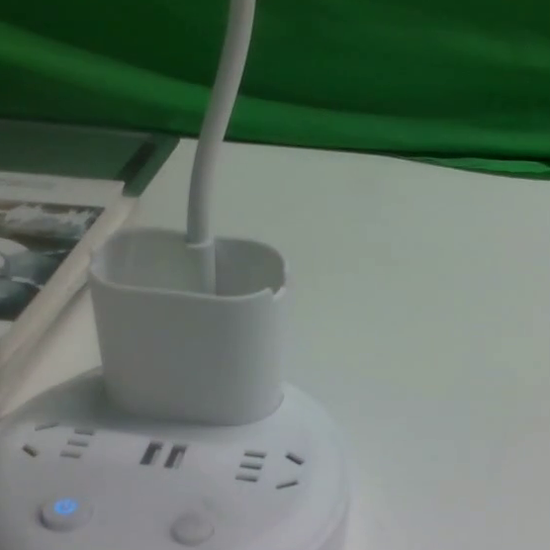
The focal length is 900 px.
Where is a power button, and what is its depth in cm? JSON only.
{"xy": [63, 510], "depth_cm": 29.2}
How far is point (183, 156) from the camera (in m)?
0.63
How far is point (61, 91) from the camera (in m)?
0.63
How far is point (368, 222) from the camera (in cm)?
55.6
